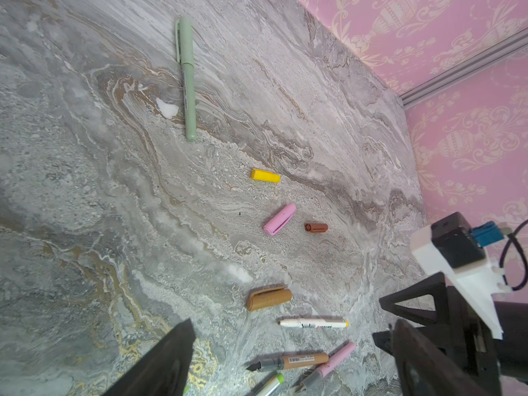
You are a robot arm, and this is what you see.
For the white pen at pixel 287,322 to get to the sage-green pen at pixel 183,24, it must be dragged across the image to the left.
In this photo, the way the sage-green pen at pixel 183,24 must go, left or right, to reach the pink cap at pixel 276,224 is right.
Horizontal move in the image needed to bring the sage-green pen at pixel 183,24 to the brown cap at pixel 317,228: right.
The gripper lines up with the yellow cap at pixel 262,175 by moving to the left.
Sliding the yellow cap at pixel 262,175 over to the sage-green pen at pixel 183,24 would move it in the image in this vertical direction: up.
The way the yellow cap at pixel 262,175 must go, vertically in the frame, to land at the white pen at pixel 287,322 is down.
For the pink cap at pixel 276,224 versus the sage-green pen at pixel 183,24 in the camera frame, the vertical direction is down.
